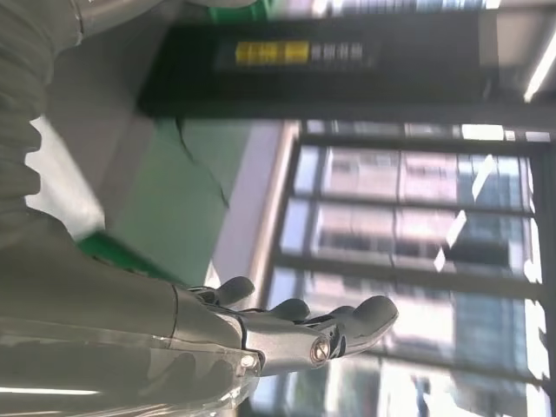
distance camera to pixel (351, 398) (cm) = 257
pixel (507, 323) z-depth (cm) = 246
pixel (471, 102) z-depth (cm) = 38
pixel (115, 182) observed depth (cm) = 50
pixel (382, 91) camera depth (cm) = 41
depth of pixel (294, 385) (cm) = 271
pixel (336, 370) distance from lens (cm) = 267
